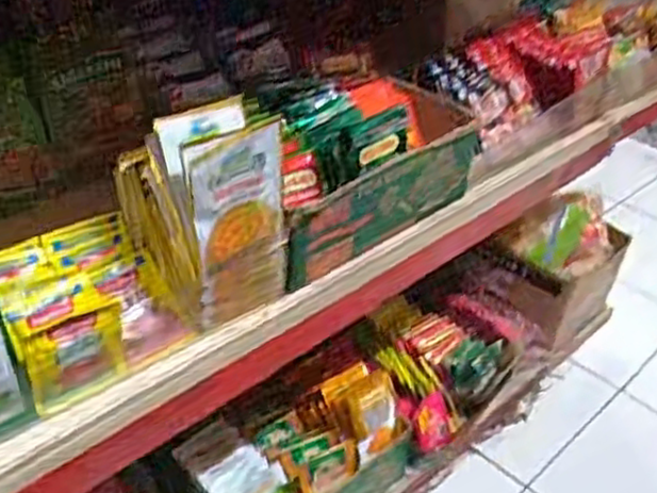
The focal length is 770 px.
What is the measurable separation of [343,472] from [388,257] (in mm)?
302

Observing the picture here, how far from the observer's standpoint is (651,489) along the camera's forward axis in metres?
1.31

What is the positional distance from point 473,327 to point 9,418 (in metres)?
0.81

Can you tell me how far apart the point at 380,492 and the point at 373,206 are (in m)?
0.48

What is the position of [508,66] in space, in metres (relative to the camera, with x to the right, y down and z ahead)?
(0.219, -0.219, 0.935)

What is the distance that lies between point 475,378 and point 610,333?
0.69 meters

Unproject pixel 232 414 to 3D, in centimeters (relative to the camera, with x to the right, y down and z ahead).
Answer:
(-11.6, 20.4, 92.9)

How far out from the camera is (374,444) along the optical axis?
36.62 inches

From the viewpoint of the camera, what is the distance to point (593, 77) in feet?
3.07

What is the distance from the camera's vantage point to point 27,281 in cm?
54.8

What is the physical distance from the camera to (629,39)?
1061mm

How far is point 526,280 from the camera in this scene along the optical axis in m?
1.19

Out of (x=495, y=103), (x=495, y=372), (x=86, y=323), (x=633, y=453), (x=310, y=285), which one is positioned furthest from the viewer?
(x=633, y=453)

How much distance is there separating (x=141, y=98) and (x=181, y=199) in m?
0.29

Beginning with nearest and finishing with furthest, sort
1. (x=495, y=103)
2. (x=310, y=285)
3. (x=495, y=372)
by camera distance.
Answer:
(x=310, y=285) → (x=495, y=103) → (x=495, y=372)

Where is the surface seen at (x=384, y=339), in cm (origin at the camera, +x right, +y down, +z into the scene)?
(8.3, 13.6, 112.7)

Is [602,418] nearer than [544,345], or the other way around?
[544,345]

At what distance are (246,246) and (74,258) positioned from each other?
136 mm

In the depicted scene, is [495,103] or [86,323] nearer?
[86,323]

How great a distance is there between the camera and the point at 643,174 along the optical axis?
2.02m

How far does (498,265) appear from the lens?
1202mm

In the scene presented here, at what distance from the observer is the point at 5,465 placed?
0.49 meters

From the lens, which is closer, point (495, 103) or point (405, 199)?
point (405, 199)
